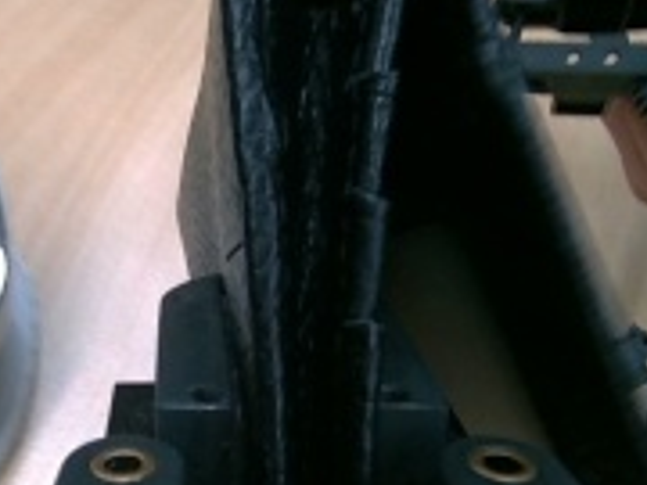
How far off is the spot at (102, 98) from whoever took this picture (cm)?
34.2 cm

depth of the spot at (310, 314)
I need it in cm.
8.3 cm

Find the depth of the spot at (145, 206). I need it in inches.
12.5 in

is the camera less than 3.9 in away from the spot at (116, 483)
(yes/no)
yes

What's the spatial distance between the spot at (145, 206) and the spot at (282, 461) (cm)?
25.3 cm

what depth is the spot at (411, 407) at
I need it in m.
0.078 m

